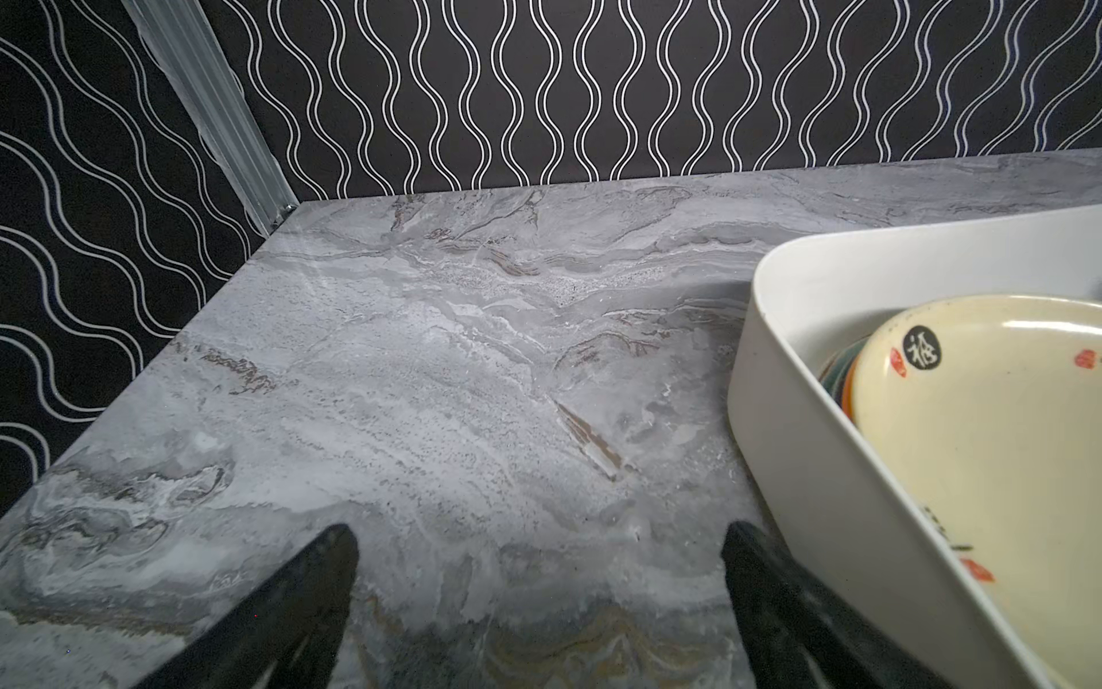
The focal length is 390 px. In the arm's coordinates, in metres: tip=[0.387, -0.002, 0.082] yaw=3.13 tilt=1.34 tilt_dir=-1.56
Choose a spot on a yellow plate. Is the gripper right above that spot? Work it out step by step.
Yellow plate: at (983, 429)
Going straight down, the gripper lands at: (557, 637)
Gap right in the image ≈ 0.192 m
Gap up in the image ≈ 0.062 m
Image right, in the arm's axes = (cos(yaw), sin(yaw)) = (cos(3.13), sin(3.13)) = (-1.000, 0.012)
Image up, in the arm's axes = (-sin(yaw), cos(yaw)) = (-0.012, -1.000)
Move = gap right × image right + gap up × image up = 0.192 × (-1.000, 0.012) + 0.062 × (-0.012, -1.000) = (-0.193, -0.060) m
Target = tip + move = (0.387, -0.002) + (-0.193, -0.060) = (0.194, -0.062) m
Distance to move = √((-0.193)² + (-0.060)²) = 0.202 m
Lined up (within 0.02 m)? 0.202 ≥ 0.02, so no
